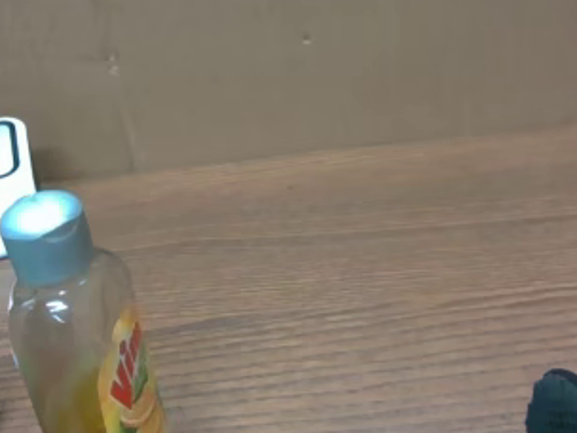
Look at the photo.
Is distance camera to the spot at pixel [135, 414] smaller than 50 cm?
Yes.
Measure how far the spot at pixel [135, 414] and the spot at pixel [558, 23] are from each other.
About 52.3 cm.
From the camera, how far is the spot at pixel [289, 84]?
About 60.8 cm.
